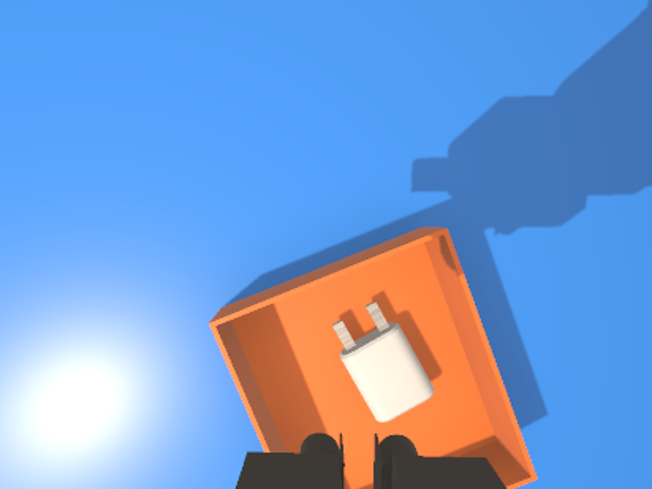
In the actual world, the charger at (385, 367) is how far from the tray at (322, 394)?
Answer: Around 1.8 inches
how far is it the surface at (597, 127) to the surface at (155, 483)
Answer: Around 13.4 inches
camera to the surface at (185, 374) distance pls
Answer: Around 11.2 inches
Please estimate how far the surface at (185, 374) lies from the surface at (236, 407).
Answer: Around 1.5 inches
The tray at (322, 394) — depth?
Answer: Around 11.4 inches
